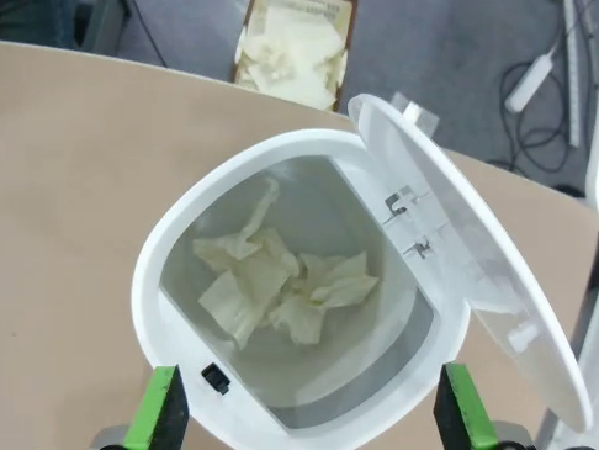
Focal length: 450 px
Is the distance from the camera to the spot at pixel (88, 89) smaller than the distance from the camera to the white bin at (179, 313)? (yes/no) no
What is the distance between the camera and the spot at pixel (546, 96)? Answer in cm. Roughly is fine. roughly 129 cm
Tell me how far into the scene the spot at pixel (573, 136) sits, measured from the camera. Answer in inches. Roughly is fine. roughly 51 in
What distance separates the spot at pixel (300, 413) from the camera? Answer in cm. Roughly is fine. roughly 19 cm
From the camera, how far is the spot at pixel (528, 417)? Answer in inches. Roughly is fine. roughly 14 in
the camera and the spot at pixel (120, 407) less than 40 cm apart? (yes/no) yes
